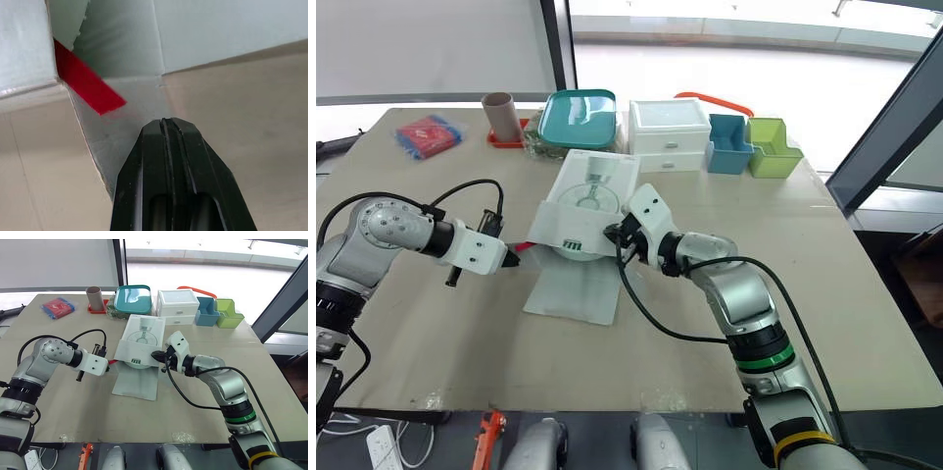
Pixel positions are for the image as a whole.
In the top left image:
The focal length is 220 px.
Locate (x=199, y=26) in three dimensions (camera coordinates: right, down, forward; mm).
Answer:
(25, -49, 121)

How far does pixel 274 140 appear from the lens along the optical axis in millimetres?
114

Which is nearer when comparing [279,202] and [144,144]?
[144,144]

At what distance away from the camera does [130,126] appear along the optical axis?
108 mm

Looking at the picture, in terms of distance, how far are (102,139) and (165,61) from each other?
0.209ft

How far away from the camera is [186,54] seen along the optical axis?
126 millimetres

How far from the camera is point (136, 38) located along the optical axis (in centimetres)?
13.1

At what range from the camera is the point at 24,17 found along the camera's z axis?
0.06 m

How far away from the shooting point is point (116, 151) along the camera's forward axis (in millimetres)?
87

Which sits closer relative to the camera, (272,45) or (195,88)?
(272,45)

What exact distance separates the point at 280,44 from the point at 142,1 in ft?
0.26

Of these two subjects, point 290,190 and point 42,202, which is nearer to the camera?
point 290,190

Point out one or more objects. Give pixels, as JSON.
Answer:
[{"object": "red strip", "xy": [84, 83]}]

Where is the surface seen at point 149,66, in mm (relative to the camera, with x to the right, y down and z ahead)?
(-3, -29, 130)

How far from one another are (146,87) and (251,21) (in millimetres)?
65

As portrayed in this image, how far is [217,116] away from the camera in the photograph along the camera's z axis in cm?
12.5

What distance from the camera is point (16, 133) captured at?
207 millimetres
